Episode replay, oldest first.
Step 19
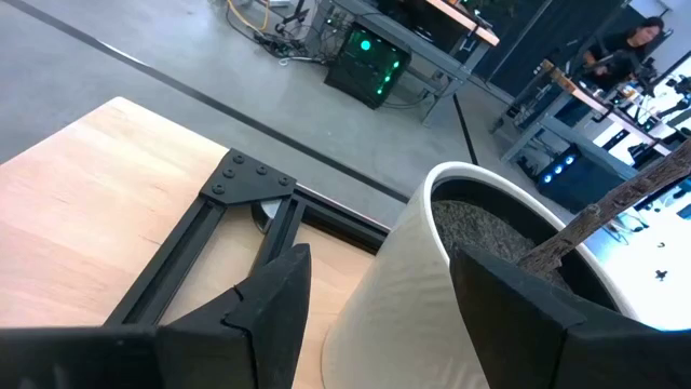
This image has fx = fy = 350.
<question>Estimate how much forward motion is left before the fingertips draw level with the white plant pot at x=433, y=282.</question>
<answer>1.5 centimeters</answer>
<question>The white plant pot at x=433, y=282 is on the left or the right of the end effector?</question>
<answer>Right</answer>
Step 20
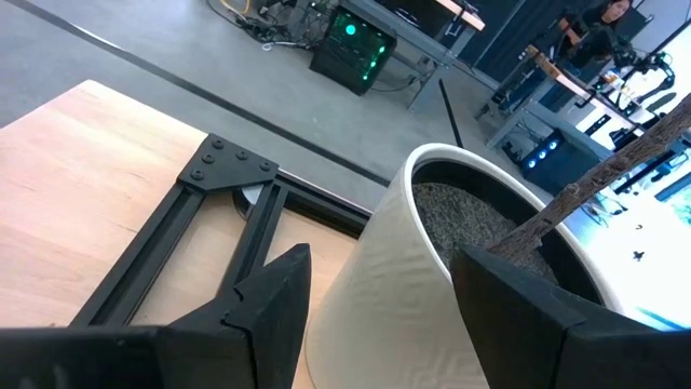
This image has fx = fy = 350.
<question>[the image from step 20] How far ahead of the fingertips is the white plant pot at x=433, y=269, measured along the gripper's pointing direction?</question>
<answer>0.9 centimeters</answer>
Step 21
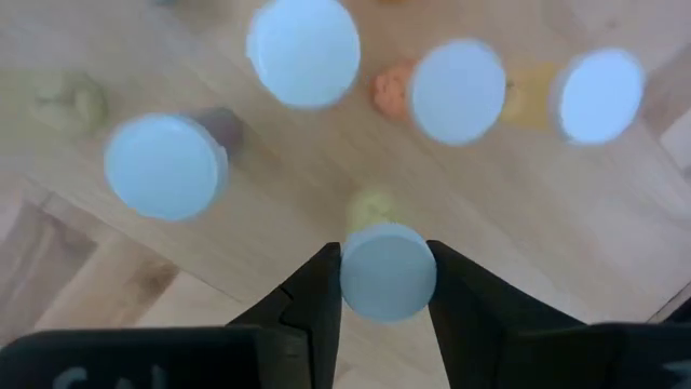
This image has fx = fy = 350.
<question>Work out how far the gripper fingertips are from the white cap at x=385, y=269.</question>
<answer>2.0 centimeters</answer>
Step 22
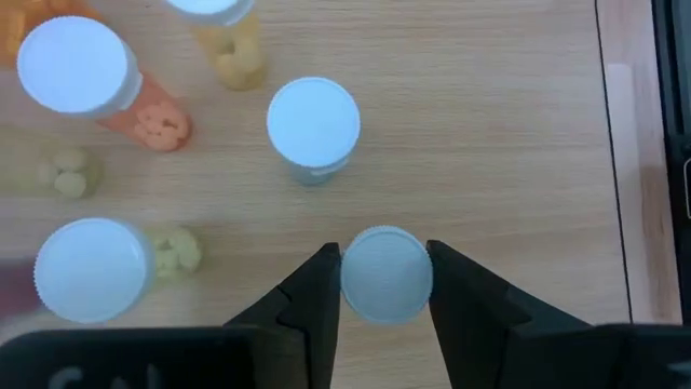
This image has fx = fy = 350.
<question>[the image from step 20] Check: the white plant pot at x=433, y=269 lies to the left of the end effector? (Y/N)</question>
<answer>N</answer>
